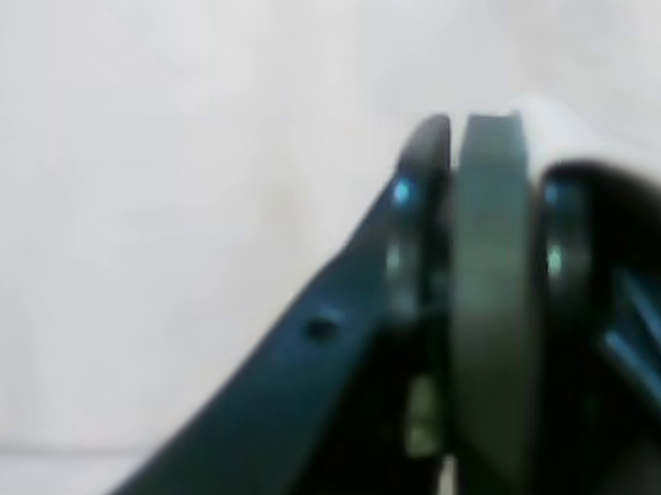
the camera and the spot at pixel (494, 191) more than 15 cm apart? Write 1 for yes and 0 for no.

0

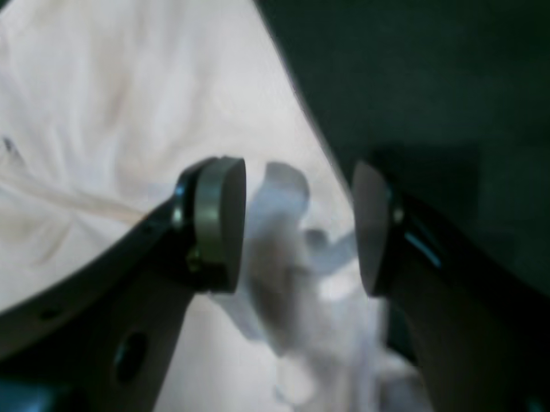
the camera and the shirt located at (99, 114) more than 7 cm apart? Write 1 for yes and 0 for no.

1

